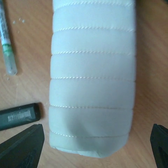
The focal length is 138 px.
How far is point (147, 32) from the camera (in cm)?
16.0
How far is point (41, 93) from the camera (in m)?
0.184
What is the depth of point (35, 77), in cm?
18.6
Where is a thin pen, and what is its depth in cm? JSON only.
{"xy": [4, 38], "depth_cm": 18.9}
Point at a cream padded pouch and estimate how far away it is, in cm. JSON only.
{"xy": [93, 76], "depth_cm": 12.5}
